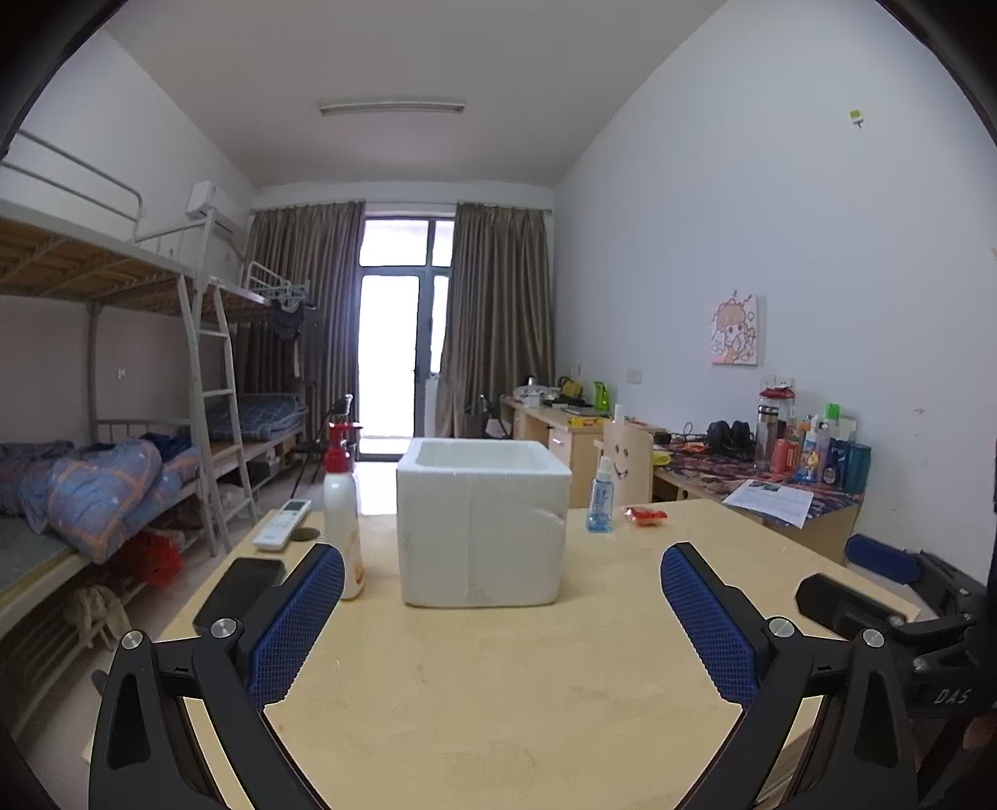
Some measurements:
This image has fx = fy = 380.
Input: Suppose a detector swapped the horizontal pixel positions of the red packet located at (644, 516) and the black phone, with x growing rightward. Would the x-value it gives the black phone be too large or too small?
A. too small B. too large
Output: B. too large
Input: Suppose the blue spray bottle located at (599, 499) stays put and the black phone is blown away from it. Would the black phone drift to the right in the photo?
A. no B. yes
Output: A. no
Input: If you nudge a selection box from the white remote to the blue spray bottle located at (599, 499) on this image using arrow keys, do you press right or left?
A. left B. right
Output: B. right
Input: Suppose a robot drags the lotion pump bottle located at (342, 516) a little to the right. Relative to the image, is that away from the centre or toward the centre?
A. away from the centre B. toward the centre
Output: B. toward the centre
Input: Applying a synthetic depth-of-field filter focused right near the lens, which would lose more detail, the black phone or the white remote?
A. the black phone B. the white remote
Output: B. the white remote
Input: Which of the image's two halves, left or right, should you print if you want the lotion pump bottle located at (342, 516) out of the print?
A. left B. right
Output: B. right
